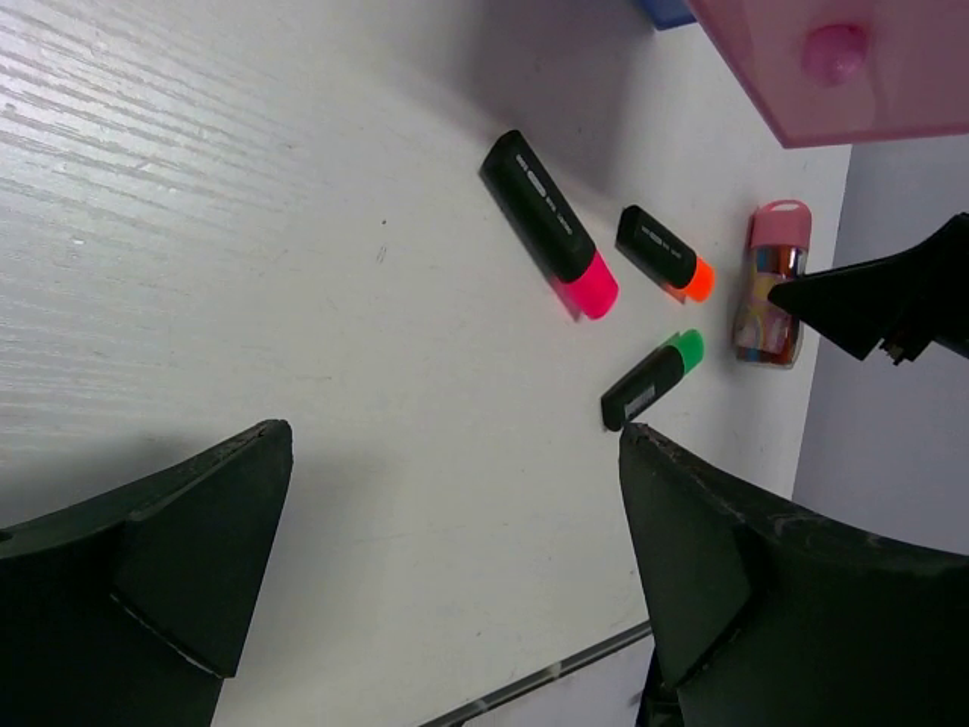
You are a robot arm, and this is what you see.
remaining stroke from the fingertips to the pink highlighter near 530,197 = 0.138 m.
the pink highlighter near 530,197 lateral offset from the fingertips = 0.029 m right.
